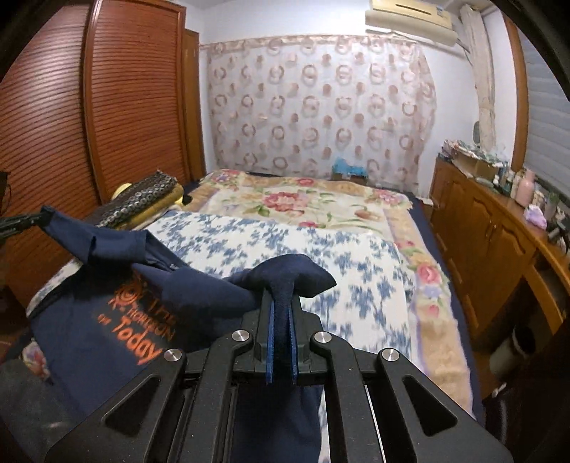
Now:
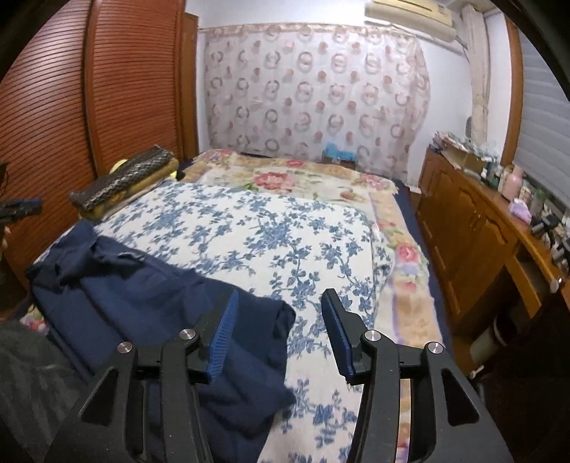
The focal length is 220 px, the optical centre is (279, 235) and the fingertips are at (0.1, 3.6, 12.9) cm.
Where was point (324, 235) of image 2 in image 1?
[352, 275]
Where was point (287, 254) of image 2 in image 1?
[314, 303]
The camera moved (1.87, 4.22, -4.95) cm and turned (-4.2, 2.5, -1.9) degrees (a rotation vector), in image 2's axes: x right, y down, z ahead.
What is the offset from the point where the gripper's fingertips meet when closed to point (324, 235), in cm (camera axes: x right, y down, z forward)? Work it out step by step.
Same point in image 1: (352, 275)
Lens distortion: too large to triangulate
Estimated depth ≈ 38.3 cm
Right of the camera = (x - centre x) · depth / focal length = (324 - 279) · 38.3 / 220 = 7.8 cm
Down from the camera = (y - centre y) · depth / focal length = (235 - 235) · 38.3 / 220 = 0.0 cm
Offset = (right, down, depth) - fingertips = (7.8, 0.0, 38.3) - (0.1, 3.6, 12.9) = (7.7, -3.6, 25.4) cm
Between the fingers? no
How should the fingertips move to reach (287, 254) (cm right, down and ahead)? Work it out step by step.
Same point in image 1: (314, 303)
Lens distortion: too large to triangulate
Estimated depth ≈ 34.0 cm
Right of the camera = (x - centre x) · depth / focal length = (287 - 279) · 34.0 / 220 = 1.2 cm
Down from the camera = (y - centre y) · depth / focal length = (254 - 235) · 34.0 / 220 = 2.9 cm
Offset = (right, down, depth) - fingertips = (1.2, 2.9, 34.0) - (0.1, 3.6, 12.9) = (1.1, -0.7, 21.1) cm
Between the fingers? no
